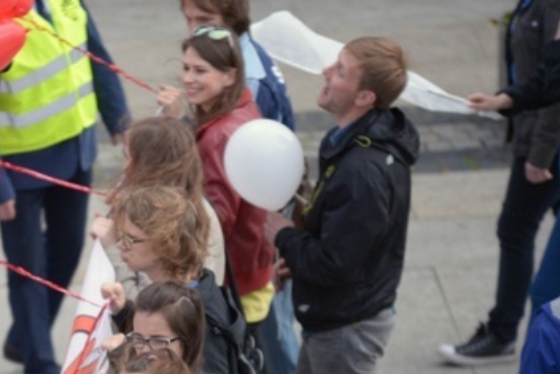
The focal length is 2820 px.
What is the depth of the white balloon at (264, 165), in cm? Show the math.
Edge pixels: (266, 118), (267, 211)
Real size ≈ 30.0 cm
Size in the image = √((267 - 266)² + (211 - 118)²) = 93 px
Distance = focal length · real size / size in the image = 2820 · 30.0 / 93 = 909.7 cm
